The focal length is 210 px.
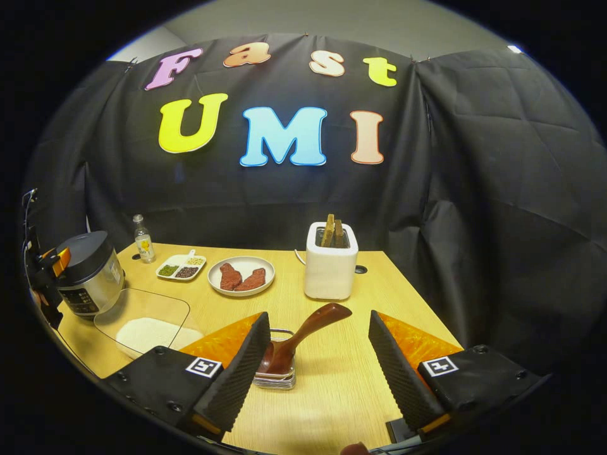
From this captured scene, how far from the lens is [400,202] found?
902 mm

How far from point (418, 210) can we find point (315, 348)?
85.2 centimetres

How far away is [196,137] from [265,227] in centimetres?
56.6

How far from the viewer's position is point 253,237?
0.895 meters

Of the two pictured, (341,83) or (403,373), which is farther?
(341,83)

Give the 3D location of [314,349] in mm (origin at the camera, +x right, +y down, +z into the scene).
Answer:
(17, 263, 319)

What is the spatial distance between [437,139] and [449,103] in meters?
0.243

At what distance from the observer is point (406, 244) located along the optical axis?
0.912m

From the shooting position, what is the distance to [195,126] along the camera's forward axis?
0.684 m

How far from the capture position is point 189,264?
0.611 m

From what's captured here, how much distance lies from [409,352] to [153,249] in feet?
2.748

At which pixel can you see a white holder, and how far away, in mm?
(329, 270), 444 mm

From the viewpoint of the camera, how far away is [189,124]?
67.6 centimetres

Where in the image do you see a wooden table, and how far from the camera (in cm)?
(354,301), 46.8 cm

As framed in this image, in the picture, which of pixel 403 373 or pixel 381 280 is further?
pixel 381 280

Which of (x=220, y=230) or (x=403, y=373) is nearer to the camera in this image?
(x=403, y=373)

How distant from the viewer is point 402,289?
51.1 centimetres

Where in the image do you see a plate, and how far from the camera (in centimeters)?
(241, 275), 56.8 centimeters

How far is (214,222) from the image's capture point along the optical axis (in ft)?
2.776

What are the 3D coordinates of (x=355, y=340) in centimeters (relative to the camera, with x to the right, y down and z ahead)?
(10.1, 26.0, 33.6)
